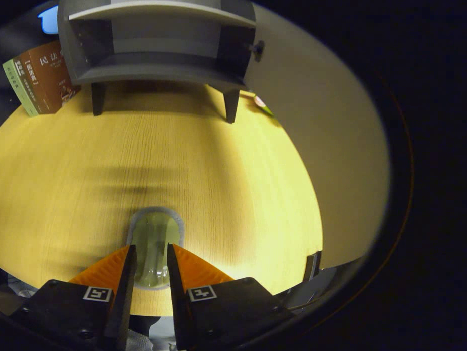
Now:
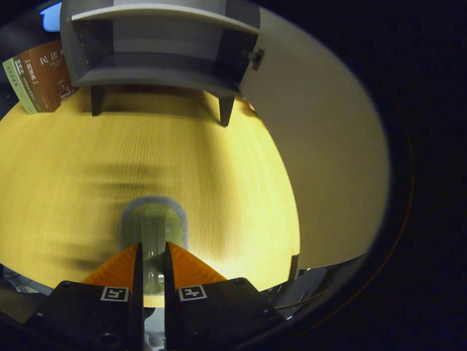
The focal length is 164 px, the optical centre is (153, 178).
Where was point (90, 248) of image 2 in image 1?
[93, 254]
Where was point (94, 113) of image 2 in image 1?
[95, 113]
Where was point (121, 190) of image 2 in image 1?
[123, 193]
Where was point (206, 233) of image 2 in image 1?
[217, 235]
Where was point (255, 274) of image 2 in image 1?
[269, 278]
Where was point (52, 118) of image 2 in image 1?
[53, 120]
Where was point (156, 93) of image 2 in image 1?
[158, 92]
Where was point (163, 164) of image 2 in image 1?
[169, 163]
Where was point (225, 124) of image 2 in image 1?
[232, 120]
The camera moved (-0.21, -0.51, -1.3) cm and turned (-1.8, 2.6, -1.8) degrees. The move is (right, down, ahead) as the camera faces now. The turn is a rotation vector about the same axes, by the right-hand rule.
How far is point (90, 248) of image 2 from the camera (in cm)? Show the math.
Match in image 1: (93, 254)
Lens distortion: too large to triangulate
Estimated depth ≈ 15.6 cm
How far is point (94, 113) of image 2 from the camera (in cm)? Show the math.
Match in image 1: (95, 113)
Lens distortion: too large to triangulate
Estimated depth ≈ 23.0 cm
